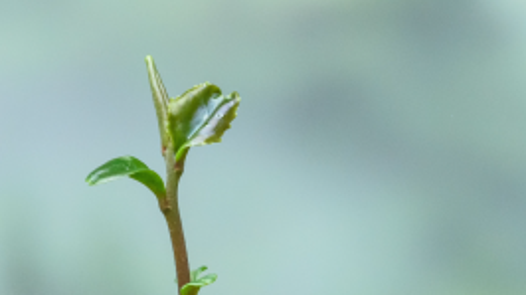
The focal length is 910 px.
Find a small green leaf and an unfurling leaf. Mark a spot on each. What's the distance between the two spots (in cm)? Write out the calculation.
Small green leaf: at (159, 103), depth ≈ 15.5 cm
Unfurling leaf: at (190, 113), depth ≈ 15.0 cm
Gap across the image ≈ 0.6 cm
Depth gap = 15.5 − 15.0 = 0.5 cm
Distance = √(gap across the image² + depth gap²) = √(0.6² + 0.5²) = 0.8 cm
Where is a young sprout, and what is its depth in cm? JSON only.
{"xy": [178, 141], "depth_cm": 15.2}
